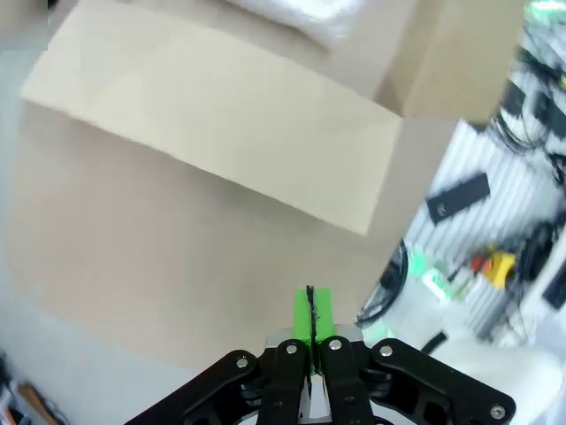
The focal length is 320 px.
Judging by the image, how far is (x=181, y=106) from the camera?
23.6 cm

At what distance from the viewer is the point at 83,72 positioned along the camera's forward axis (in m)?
0.218

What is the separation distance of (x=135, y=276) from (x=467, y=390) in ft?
1.465

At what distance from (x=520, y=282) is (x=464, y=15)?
0.684 metres

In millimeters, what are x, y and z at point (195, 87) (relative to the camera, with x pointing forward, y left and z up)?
(240, 70, 104)

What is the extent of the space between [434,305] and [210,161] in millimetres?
489

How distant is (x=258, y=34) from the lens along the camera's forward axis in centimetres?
34.5

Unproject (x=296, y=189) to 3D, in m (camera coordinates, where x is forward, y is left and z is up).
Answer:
(0.251, -0.012, 0.021)

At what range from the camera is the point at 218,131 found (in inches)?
9.48

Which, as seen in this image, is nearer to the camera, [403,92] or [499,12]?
[499,12]

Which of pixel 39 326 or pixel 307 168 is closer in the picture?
pixel 307 168

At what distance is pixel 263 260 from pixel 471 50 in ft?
1.159

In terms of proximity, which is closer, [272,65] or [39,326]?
[272,65]

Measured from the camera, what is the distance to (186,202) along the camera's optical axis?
402 mm

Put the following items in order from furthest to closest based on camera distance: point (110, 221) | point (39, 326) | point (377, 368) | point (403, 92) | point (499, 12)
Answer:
point (39, 326) → point (110, 221) → point (403, 92) → point (499, 12) → point (377, 368)

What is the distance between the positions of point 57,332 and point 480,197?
3.040 ft

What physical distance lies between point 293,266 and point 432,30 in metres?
0.350

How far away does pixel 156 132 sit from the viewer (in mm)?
230

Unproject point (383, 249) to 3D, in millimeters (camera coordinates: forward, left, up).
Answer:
(444, -147, -48)

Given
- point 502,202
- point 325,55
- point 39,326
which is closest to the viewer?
point 325,55

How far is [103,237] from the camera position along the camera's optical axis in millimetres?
408

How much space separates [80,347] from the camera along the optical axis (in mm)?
547

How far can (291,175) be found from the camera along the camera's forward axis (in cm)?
25.1
